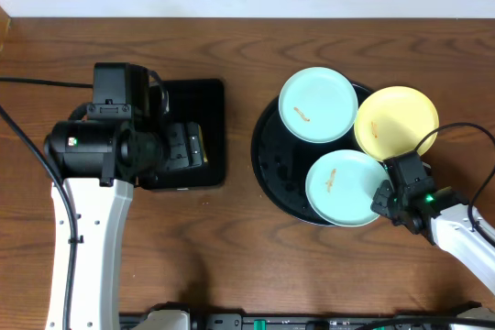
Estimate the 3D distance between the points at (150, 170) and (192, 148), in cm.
6.7
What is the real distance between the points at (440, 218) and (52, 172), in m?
0.48
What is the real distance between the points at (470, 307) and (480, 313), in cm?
3.6
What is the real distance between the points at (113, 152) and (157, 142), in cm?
13.5
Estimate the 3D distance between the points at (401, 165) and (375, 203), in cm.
14.2
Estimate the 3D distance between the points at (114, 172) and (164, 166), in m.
0.19
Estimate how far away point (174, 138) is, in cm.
59.0
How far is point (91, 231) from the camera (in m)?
0.40
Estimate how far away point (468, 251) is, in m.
0.54
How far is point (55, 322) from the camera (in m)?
0.38
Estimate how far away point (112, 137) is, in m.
0.41
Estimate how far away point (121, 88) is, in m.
0.47
